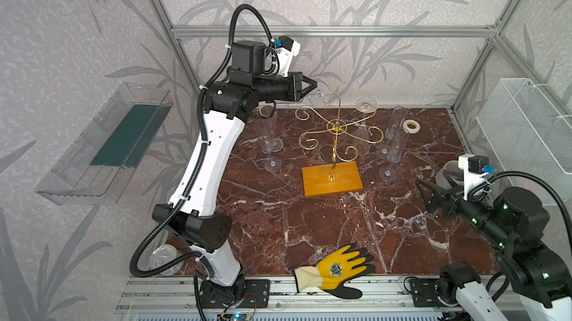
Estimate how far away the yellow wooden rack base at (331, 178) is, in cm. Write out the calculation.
Edge pixels: (303, 182), (359, 174)
Physical size ≈ 21.5 cm
Size in the image = √((359 − 303)² + (182 − 174)²) = 57 px
Focal length ≈ 260 px
Depth = focal length × physical size ÷ size in the image = 260 × 21.5 ÷ 57 = 98.1 cm
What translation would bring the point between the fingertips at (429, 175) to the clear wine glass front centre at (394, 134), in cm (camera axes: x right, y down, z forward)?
1.6, -9.8, 35.5
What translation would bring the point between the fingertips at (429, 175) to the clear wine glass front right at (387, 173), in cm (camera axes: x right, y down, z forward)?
-1.1, 5.3, 35.5
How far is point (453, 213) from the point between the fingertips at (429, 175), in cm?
10.6
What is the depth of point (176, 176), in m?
1.041
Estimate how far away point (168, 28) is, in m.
0.935
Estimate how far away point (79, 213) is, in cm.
62.6
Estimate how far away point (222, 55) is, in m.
1.066
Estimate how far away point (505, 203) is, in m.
0.453
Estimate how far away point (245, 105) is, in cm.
48.5
